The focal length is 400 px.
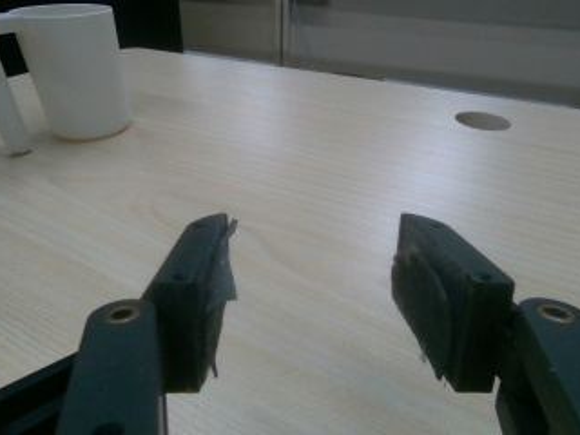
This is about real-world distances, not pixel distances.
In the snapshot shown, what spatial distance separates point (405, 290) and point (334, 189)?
181mm

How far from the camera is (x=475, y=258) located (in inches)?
3.08

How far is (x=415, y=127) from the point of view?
0.368 meters

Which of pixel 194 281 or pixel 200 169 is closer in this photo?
pixel 194 281

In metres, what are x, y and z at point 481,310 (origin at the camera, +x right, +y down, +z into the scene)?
(0.034, 0.017, 0.071)

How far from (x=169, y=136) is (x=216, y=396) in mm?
253

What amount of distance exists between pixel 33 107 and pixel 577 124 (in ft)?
1.776

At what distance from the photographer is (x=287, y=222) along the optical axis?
0.242 meters

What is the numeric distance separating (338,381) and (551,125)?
353mm

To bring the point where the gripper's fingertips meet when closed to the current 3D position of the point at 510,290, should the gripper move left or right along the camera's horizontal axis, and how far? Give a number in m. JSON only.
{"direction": "right", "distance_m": 0.034}

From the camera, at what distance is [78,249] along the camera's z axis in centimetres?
21.6

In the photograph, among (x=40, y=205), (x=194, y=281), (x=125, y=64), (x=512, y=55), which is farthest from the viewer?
(x=512, y=55)

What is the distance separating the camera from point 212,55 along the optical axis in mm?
1912

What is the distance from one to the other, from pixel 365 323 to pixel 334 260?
4.4 cm

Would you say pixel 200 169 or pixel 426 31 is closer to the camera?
pixel 200 169

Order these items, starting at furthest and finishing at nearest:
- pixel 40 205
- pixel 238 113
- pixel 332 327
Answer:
pixel 238 113 > pixel 40 205 > pixel 332 327

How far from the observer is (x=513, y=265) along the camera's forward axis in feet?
0.699

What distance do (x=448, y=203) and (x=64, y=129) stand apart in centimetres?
31.1

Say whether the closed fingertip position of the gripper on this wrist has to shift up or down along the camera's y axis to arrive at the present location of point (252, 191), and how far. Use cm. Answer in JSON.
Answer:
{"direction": "up", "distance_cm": 2.4}

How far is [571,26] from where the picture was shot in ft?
4.207

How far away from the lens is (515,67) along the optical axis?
56.01 inches

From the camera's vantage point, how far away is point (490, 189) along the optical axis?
279 millimetres

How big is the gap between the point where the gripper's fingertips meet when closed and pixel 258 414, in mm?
74

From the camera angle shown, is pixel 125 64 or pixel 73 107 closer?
pixel 73 107

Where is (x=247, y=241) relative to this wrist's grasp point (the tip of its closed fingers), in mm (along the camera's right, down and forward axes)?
(-29, 8, 112)

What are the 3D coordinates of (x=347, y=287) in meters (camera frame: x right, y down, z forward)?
(0.028, 0.035, 0.198)

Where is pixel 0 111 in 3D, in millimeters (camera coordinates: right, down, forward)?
(-218, -80, 288)
